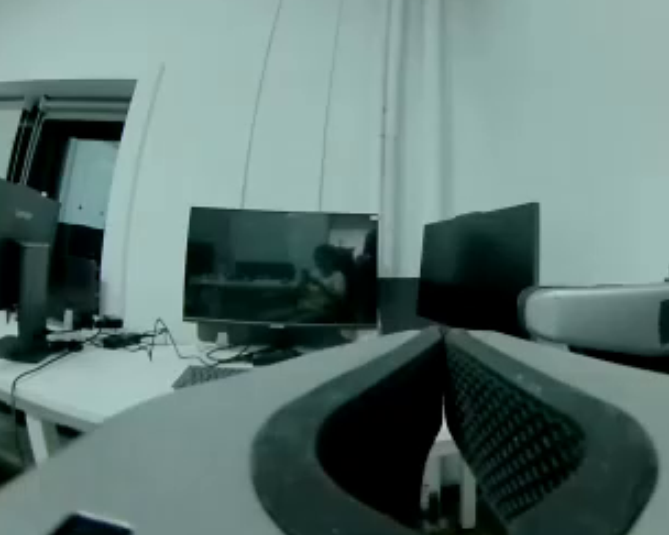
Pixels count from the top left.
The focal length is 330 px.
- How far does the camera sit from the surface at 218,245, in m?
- 1.111 metres or so.
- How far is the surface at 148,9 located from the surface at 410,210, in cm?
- They're about 163.3 centimetres apart.
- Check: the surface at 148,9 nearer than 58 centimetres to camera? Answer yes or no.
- No
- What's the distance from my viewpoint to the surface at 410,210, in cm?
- It's 130.5 centimetres away.
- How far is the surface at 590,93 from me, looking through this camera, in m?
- It's roughly 0.638 metres from the lens.
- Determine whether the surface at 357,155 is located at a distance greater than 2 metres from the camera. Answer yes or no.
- No
